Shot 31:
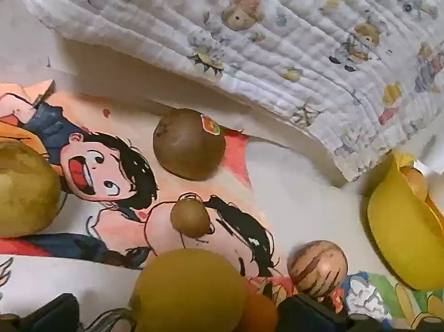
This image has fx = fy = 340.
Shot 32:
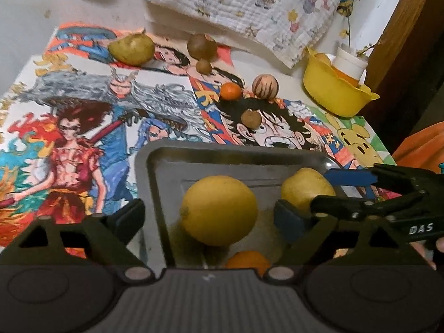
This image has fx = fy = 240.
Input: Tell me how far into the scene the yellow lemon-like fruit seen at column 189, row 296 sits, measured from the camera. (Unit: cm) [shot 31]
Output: ~15.9 cm
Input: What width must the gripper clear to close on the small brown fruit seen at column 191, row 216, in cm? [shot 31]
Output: ~2.7 cm
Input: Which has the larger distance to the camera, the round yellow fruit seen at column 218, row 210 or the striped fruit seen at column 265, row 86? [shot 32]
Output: the striped fruit
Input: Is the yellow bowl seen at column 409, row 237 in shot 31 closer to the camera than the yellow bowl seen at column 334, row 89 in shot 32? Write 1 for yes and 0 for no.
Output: 1
